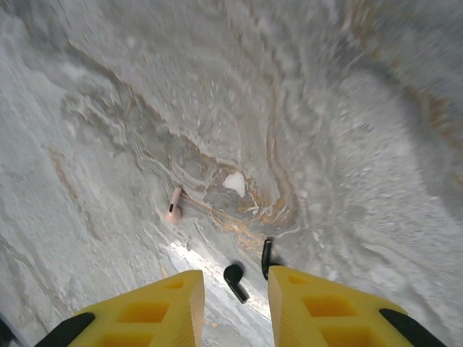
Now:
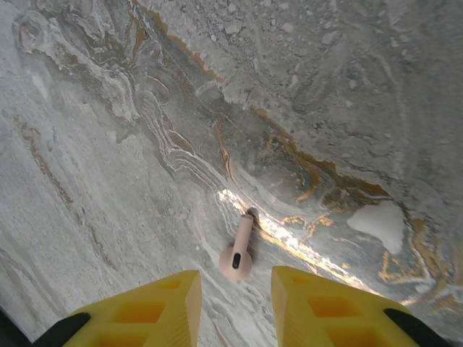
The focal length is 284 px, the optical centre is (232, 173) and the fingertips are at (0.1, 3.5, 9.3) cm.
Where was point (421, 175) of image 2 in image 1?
[247, 159]
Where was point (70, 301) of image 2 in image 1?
[60, 276]
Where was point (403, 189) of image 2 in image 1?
[242, 165]
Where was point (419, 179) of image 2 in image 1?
[247, 160]
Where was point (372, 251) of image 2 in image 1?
[233, 197]
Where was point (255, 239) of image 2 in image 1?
[182, 201]
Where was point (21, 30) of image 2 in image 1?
[67, 101]
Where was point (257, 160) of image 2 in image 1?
[183, 159]
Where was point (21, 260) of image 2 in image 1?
[25, 251]
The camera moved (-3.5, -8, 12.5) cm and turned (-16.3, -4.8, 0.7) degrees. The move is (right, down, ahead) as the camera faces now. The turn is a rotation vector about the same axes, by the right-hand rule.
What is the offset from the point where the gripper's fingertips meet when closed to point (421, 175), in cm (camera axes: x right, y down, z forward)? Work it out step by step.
Same point in image 1: (247, 159)
Lens distortion: small
With the camera's turn undone = (247, 159) rotated by (16.3, 4.8, -0.7) degrees = (272, 74)
Parallax in x = 272 − 421 = -149 px
Pixels from centre = 272 − 232 = 40 px
Depth = (focal length × move right − pixels from centre × move ahead) ÷ parallax = (284 × (-3.5) − 40 × 12.5) ÷ (-149) = (-994 − 500) ÷ (-149) = -1494 ÷ (-149) = 10.0 cm
Right of the camera = (x − centre x) × depth ÷ focal length = (421 − 232) × 10.0 ÷ 284 = 6.7 cm
Down from the camera = (y − centre y) × depth ÷ focal length = (175 − 173) × 10.0 ÷ 284 = 0.1 cm
From the fingertips = (right, down, depth) − fingertips = (6.7, 0.1, 10.0) − (0.1, 3.5, 9.3) = (6.6, -3.4, 0.7) cm
Is that point where the fingertips would close? no
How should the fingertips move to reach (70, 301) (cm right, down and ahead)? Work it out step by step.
Same point in image 1: (60, 276)
Lens distortion: small
With the camera's turn undone = (60, 276) rotated by (16.3, 4.8, -0.7) degrees = (100, 190)
Parallax in y = 190 − 301 = -111 px
Pixels from centre = 190 − 173 = 17 px
Depth = (focal length × move down − pixels from centre × move ahead) ÷ parallax = (284 × (-8) − 17 × 12.5) ÷ (-111) = (-2272 − 212.5) ÷ (-111) = -2484.5 ÷ (-111) = 22.4 cm
Right of the camera ≈ -13.0 cm
Down from the camera ≈ 10.2 cm
From the fingertips = (right, down, depth) − fingertips = (-13.0, 10.2, 22.4) − (0.1, 3.5, 9.3) = (-13.1, 6.7, 13.1) cm
Is that point where the fingertips would close? no
